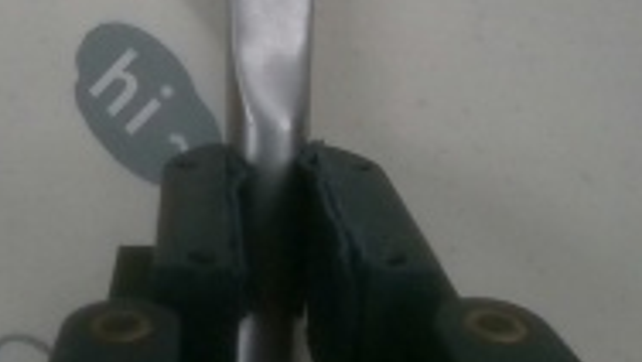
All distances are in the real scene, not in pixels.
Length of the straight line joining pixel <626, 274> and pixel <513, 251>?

Roughly 1.7 centimeters in a straight line.

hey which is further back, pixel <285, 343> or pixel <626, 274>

The farther one is pixel <626, 274>.

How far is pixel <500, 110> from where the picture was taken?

Close to 12.3 centimeters.

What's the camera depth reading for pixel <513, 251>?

12.4 centimeters from the camera.

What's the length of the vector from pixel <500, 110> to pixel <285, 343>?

Best guess: 5.3 centimeters.

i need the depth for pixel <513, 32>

Approximately 12.2 centimeters.

